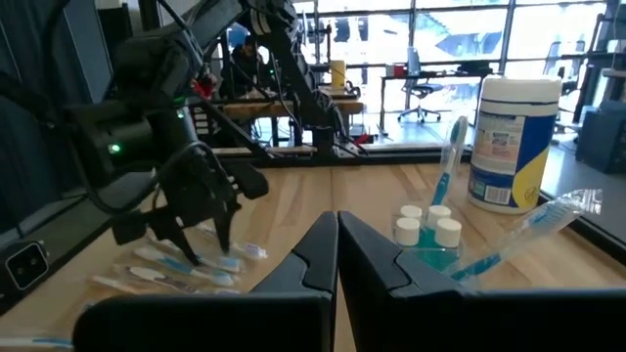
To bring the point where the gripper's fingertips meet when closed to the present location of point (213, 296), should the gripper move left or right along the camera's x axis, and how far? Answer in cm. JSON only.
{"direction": "left", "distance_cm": 2.1}

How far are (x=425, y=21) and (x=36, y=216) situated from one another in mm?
4717

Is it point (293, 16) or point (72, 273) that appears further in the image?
point (293, 16)

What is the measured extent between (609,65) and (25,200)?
5269mm

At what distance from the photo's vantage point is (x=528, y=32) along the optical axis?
4.00m

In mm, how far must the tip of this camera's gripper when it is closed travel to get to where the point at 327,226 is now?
20

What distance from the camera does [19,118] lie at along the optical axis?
2334 millimetres

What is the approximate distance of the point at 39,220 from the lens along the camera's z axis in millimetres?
2304

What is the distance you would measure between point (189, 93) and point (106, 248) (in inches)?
11.52

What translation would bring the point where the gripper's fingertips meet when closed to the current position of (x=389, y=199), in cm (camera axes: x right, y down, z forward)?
(13.5, 3.3, 48.5)

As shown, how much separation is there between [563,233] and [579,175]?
299.6cm

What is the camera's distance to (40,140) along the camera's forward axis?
8.178ft

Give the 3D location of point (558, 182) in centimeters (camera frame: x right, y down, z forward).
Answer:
(206.3, 8.3, 262.5)

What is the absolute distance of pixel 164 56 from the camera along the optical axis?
1.027 feet

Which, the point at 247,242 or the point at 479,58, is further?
the point at 479,58

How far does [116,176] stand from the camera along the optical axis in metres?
0.30

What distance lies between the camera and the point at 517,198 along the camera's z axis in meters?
0.50

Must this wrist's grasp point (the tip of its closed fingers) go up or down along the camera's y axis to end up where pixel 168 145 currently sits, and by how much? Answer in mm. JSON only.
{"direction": "up", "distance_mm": 47}

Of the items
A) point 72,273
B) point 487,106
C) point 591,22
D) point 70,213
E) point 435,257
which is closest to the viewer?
point 435,257

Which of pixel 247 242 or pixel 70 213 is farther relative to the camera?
pixel 70 213

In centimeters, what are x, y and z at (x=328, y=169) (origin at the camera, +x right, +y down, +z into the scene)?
(3.8, -0.7, 74.9)

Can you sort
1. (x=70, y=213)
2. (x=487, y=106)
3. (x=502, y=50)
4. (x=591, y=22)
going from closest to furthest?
(x=487, y=106), (x=70, y=213), (x=591, y=22), (x=502, y=50)

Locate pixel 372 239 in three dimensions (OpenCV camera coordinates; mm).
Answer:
(16, 17, 82)

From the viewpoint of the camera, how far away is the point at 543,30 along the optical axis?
3935 mm

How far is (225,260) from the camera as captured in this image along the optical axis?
1.421ft

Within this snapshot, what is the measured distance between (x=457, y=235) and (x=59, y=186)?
325.3 centimetres

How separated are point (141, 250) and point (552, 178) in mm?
3208
